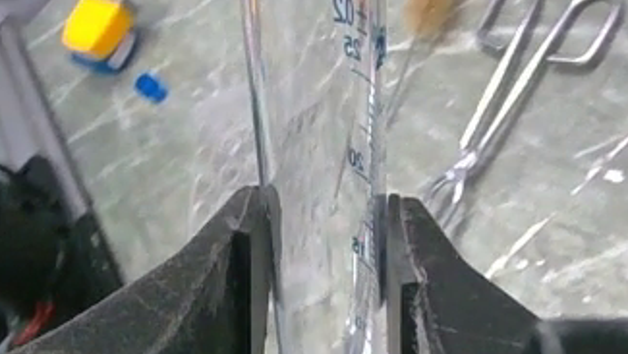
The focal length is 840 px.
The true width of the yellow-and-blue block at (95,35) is 2.1 in.
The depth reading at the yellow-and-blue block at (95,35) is 24.3 in.
